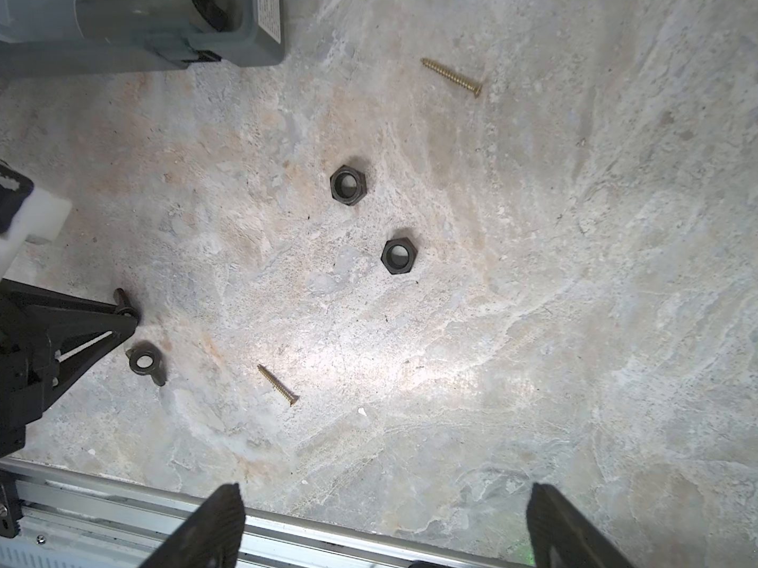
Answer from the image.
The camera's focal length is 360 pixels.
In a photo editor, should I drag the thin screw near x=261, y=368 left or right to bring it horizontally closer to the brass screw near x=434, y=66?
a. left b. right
b
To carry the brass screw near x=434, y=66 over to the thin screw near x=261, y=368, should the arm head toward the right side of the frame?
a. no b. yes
a
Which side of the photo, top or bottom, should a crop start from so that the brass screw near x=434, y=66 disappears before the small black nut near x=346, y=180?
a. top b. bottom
a
